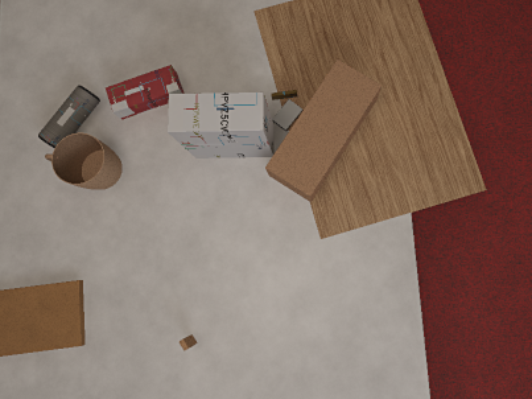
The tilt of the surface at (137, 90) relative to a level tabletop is 0 deg.
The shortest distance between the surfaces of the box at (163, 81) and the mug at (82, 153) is 6cm.
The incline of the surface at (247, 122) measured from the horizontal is 0 deg.
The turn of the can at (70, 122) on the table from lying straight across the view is 55 deg.
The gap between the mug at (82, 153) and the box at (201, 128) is 15cm.
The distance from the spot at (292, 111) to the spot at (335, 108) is 12cm.
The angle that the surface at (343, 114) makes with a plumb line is 90 deg.
